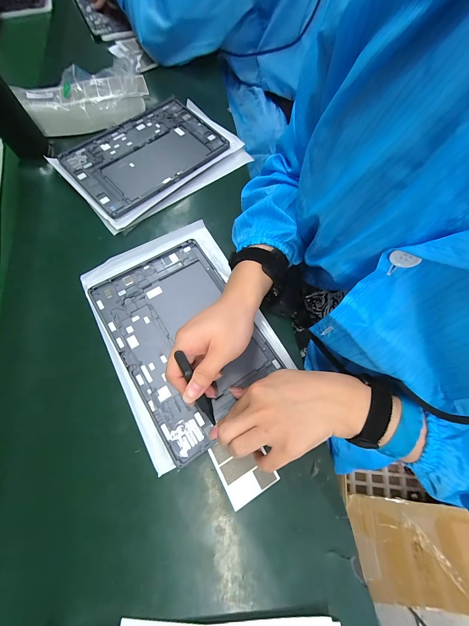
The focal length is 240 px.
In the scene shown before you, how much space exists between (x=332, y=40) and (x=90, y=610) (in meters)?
0.516

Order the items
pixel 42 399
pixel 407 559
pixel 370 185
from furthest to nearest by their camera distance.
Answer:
pixel 407 559 → pixel 42 399 → pixel 370 185

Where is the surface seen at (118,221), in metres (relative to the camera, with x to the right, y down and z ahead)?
(-0.185, -0.147, 0.385)

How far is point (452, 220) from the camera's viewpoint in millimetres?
149

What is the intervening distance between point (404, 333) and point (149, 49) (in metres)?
0.769

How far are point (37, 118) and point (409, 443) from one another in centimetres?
72.3

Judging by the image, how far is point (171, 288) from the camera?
0.350 metres

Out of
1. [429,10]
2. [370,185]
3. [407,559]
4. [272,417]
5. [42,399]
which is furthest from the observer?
[407,559]

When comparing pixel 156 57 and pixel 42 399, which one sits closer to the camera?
pixel 42 399

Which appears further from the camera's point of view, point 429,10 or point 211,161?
point 211,161

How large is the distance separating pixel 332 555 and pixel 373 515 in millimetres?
560

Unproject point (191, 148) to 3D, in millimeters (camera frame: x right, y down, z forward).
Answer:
(-81, -312, 454)

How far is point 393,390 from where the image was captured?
239 mm

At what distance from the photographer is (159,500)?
26.4 centimetres

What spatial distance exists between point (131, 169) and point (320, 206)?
0.368 meters

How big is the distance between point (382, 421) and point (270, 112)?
30.72 inches

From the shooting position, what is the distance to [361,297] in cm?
21.0

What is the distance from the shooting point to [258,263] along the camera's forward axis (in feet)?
0.931

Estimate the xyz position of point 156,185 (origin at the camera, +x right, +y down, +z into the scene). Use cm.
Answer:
(-13.4, -21.8, 41.1)

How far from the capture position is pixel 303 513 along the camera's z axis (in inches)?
10.49

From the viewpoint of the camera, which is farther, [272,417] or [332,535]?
[332,535]

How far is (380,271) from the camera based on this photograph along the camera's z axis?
19.2 centimetres

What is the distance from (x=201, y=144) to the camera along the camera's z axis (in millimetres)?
456
